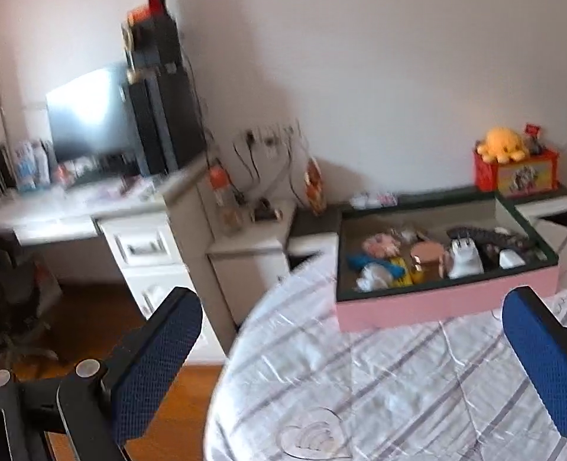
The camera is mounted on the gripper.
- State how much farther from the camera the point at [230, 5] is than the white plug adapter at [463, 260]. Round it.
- about 0.8 m
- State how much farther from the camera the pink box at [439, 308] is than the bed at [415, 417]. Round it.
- about 0.1 m
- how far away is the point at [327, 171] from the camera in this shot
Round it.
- about 1.5 m
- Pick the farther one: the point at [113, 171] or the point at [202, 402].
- the point at [113, 171]
